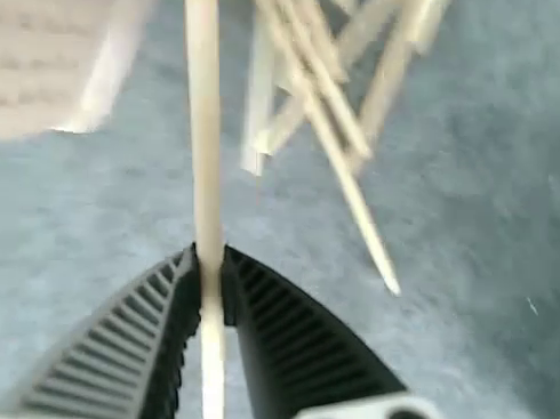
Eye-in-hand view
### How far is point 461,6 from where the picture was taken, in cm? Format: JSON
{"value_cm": 20}

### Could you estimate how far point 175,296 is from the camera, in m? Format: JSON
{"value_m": 0.11}

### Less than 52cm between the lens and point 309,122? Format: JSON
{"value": true}

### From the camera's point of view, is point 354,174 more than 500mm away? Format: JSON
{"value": false}

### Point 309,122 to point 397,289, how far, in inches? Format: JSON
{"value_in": 3}

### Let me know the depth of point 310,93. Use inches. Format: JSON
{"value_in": 9}

